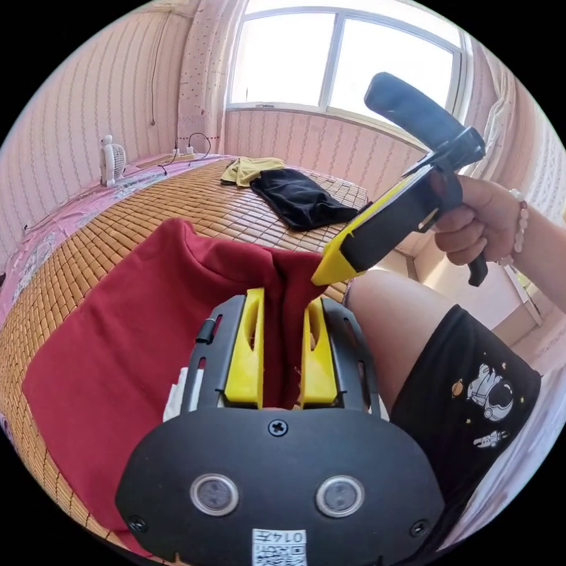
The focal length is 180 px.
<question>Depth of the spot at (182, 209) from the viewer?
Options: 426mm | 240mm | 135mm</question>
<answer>426mm</answer>
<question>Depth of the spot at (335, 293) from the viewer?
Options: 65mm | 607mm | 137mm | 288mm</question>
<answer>288mm</answer>
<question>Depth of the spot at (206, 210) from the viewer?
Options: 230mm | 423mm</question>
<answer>423mm</answer>
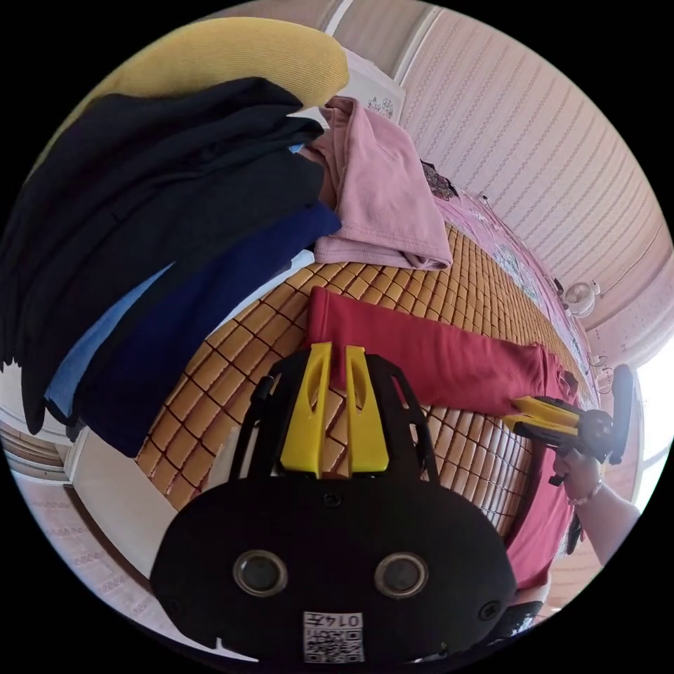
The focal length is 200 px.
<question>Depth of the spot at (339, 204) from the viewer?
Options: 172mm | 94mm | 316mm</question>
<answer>172mm</answer>
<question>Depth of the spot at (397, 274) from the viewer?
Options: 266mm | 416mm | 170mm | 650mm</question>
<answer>266mm</answer>
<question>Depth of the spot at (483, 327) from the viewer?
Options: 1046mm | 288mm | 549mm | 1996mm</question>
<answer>288mm</answer>
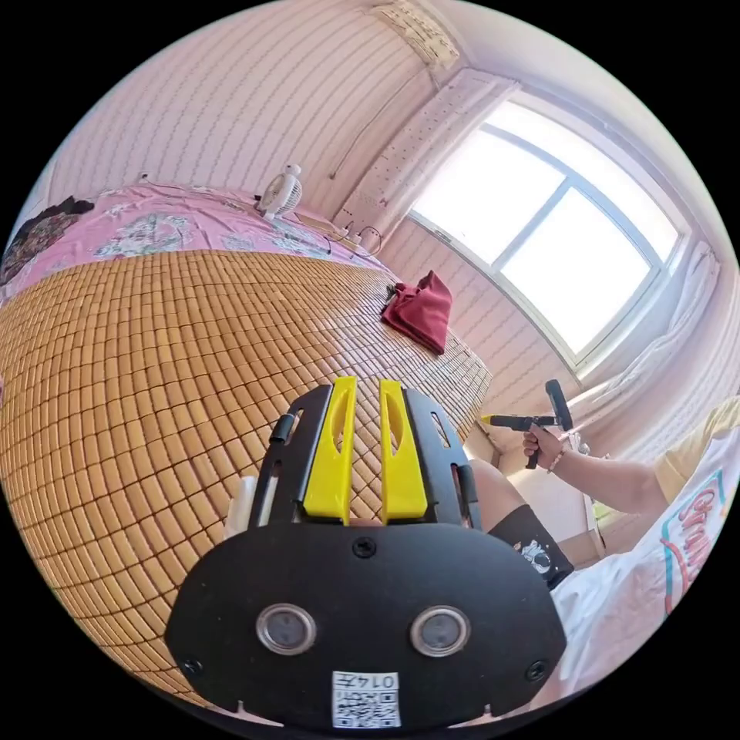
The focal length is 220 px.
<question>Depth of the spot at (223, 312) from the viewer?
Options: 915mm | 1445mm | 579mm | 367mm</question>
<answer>367mm</answer>
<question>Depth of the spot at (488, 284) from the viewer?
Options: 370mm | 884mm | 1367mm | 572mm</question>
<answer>1367mm</answer>
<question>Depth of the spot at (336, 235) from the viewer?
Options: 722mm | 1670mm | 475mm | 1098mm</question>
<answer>1098mm</answer>
